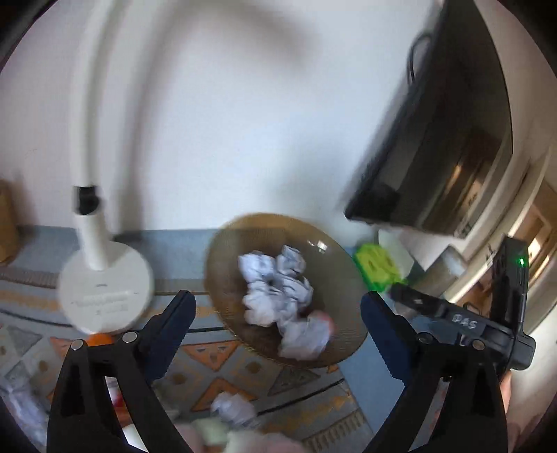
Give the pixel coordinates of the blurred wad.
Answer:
(304, 336)

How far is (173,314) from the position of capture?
0.264 ft

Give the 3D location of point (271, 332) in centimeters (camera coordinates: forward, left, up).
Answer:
(27.4, 0.6, -13.8)

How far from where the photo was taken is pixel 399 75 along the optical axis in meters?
0.26

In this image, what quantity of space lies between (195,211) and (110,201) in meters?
0.15

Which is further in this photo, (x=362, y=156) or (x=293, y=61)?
(x=362, y=156)

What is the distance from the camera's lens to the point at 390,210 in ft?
1.14

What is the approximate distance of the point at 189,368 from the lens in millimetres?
199

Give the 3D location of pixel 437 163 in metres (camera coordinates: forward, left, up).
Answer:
(0.297, -0.299, 0.127)

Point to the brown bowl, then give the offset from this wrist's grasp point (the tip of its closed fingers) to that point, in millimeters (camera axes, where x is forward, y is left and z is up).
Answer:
[222,258], offset (183, 79, -3)

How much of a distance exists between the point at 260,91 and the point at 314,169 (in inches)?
6.43

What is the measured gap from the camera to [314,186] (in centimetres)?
37.9

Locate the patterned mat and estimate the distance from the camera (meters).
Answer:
[216, 352], 0.230 meters

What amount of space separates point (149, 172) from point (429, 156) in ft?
1.47

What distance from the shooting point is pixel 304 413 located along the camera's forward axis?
0.644 feet

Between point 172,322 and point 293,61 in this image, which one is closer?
point 172,322

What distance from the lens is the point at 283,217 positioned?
38.9 cm

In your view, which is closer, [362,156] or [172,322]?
[172,322]

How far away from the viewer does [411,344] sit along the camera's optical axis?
0.06 meters

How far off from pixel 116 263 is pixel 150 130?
19.0 cm
